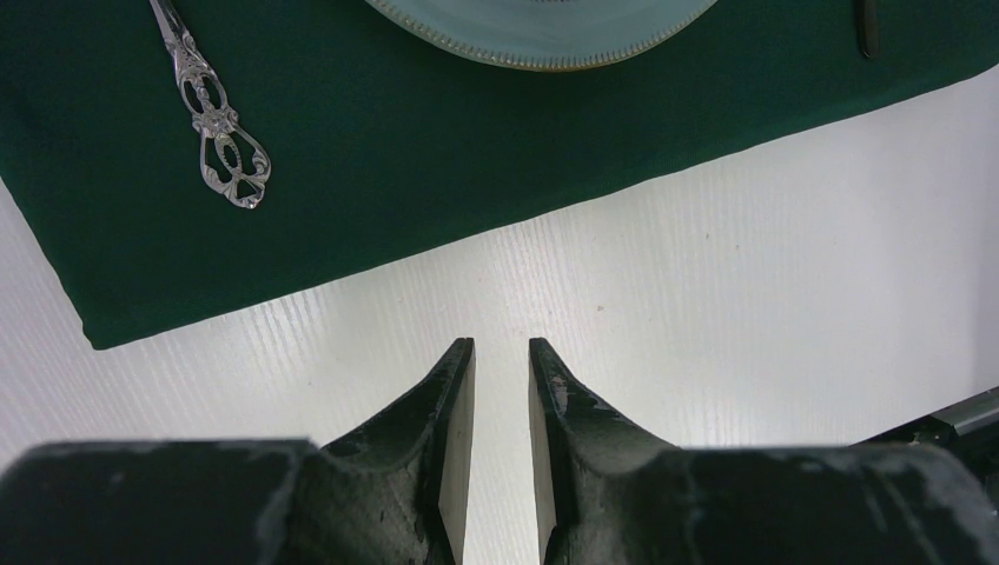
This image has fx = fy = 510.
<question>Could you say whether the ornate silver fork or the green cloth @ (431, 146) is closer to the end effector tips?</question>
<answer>The green cloth.</answer>
